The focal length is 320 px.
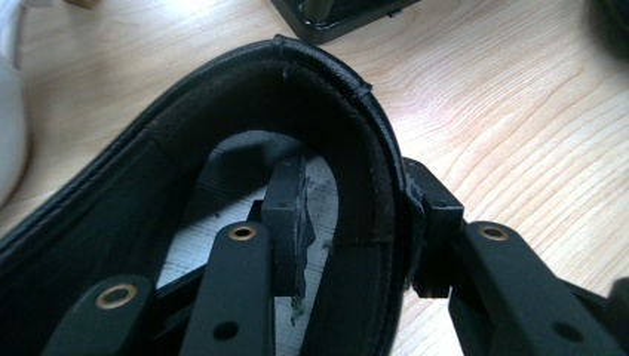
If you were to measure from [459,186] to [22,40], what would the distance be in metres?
0.24

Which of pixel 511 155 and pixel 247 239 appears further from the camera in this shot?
pixel 511 155

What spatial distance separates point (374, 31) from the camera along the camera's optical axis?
0.20 meters

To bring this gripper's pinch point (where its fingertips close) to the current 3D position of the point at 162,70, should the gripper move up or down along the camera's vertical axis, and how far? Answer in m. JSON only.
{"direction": "up", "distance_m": 0.059}

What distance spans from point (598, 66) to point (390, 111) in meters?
0.18

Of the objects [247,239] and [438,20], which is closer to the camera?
[247,239]

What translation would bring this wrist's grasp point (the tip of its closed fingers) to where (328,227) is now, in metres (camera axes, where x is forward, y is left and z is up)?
(0.046, 0.003, -0.022)

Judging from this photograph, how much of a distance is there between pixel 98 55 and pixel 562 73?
29.5 centimetres

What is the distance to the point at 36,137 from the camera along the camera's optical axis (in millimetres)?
148

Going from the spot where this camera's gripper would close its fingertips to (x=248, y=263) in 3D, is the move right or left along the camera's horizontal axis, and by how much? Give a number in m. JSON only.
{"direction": "left", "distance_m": 0.023}

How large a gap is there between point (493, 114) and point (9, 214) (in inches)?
10.21

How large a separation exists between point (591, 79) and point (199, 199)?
27.9 centimetres

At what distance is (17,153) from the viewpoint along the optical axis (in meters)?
0.14

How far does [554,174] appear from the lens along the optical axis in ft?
0.65

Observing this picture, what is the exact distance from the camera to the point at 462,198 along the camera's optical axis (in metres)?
0.18

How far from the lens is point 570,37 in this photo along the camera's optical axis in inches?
9.43

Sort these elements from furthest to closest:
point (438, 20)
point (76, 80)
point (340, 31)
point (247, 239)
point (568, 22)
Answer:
1. point (568, 22)
2. point (438, 20)
3. point (340, 31)
4. point (76, 80)
5. point (247, 239)

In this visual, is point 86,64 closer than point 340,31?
Yes

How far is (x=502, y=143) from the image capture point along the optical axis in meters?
0.20

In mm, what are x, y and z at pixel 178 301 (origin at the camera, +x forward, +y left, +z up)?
(67, 29, -26)

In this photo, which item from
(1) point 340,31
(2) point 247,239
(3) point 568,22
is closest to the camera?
(2) point 247,239

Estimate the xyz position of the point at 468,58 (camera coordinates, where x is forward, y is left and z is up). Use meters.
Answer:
(0.214, -0.102, 0.080)

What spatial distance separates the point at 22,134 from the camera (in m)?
0.14

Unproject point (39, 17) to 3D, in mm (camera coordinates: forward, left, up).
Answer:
(166, 142, 83)

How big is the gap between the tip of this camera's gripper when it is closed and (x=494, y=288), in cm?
6.1

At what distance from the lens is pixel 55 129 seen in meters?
0.15

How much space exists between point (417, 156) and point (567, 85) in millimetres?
136
